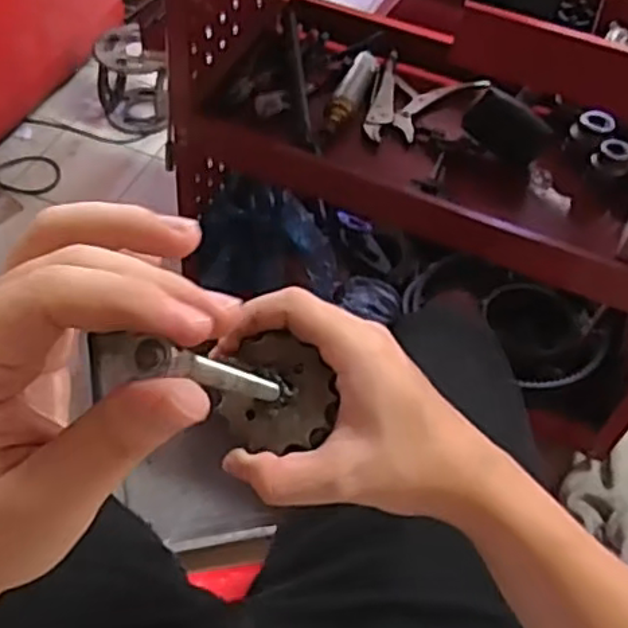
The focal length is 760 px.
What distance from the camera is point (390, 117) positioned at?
1023 mm

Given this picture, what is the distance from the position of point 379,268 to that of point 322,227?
0.392 ft

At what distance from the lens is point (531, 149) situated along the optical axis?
993 millimetres

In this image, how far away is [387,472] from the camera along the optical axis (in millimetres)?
330

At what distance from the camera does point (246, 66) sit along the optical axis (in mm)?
1034

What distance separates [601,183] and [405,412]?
74.1 centimetres

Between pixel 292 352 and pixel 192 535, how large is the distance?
2.427ft

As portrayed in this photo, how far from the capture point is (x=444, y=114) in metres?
1.051

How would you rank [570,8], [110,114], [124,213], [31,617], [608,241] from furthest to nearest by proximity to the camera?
[110,114] > [608,241] > [570,8] > [31,617] > [124,213]

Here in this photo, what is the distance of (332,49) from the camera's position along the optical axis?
1089mm

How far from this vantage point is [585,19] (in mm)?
633

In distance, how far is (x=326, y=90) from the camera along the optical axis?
3.384 feet

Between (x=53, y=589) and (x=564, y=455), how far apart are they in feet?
2.720

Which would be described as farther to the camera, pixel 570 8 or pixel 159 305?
pixel 570 8

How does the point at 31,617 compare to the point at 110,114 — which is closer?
the point at 31,617

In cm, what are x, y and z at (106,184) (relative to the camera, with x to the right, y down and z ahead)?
(-38.3, -23.9, 137.6)

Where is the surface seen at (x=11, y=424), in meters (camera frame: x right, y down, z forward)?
(-0.081, 0.029, 0.200)

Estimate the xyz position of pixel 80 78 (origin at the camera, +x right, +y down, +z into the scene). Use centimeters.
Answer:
(-48.2, -48.4, 152.0)

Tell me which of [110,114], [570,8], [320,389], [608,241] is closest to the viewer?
[320,389]

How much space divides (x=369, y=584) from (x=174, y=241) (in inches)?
13.16

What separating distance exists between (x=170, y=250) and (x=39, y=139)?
4.410 feet

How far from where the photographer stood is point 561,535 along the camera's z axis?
0.349m

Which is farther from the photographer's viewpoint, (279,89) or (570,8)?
(279,89)
